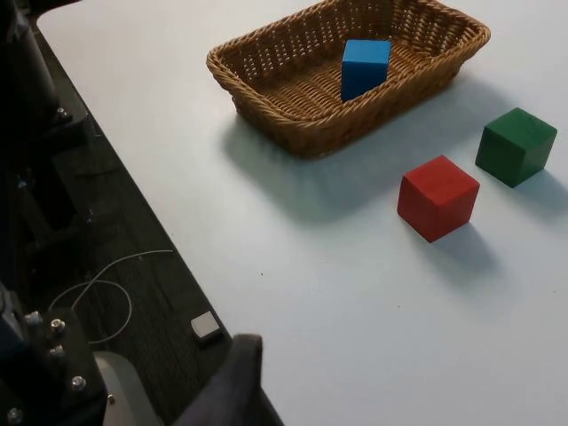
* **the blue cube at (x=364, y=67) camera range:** 0.60 metres
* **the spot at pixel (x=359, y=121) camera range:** 0.58 metres
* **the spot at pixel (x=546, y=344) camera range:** 0.42 metres
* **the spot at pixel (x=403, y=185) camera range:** 0.49 metres
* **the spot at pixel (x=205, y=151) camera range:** 0.61 metres
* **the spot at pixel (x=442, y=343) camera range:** 0.43 metres
